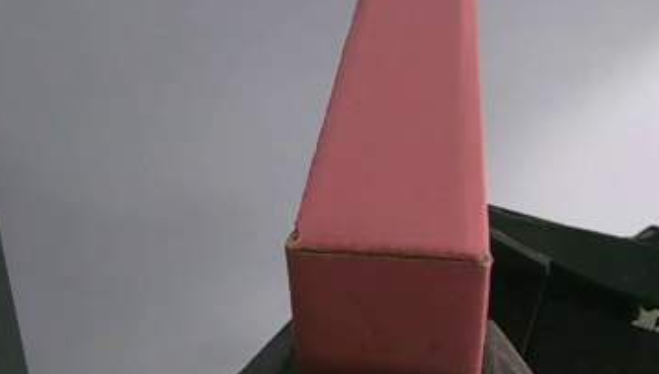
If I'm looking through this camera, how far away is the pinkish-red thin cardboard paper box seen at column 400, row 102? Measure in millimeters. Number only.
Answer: 127
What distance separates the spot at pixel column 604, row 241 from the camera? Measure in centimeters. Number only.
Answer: 28.4
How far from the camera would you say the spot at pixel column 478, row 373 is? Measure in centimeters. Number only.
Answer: 10.4
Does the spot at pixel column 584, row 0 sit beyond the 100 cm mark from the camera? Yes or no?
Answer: No.
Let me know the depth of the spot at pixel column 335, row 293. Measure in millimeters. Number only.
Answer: 104
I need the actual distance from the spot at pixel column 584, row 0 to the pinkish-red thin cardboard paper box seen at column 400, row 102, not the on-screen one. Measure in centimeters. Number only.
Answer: 80.1
